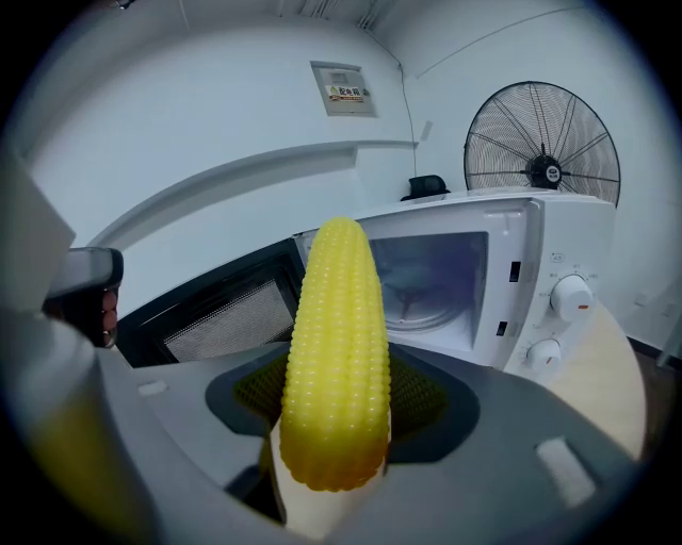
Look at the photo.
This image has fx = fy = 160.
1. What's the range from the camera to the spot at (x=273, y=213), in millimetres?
987 millimetres, roughly.
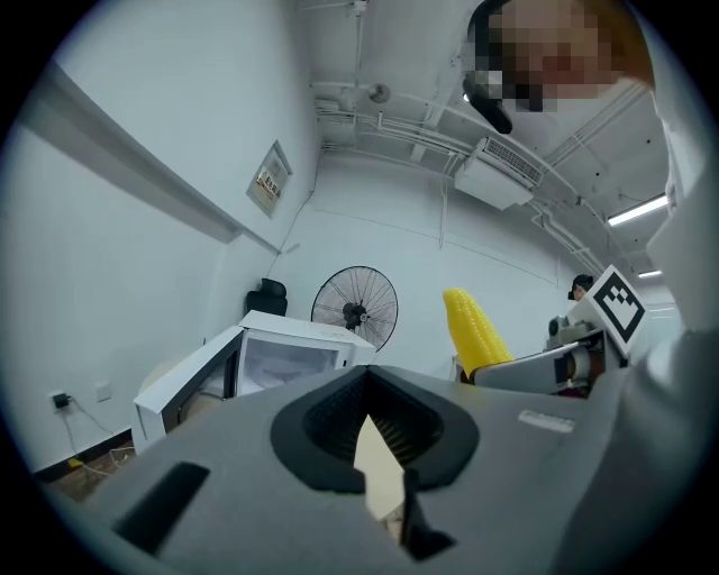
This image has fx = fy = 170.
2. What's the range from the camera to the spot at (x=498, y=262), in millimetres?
1985 millimetres, roughly.
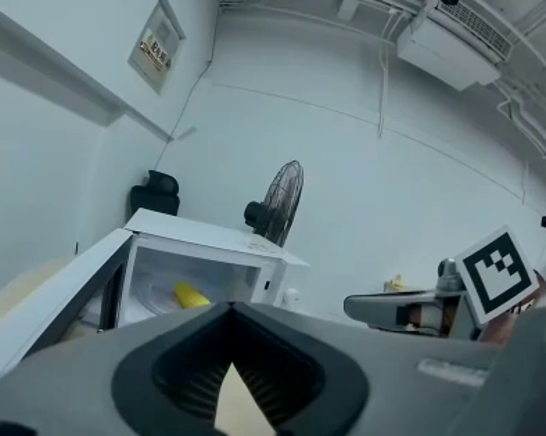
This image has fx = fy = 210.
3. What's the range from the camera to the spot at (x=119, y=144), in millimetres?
1017 millimetres, roughly.
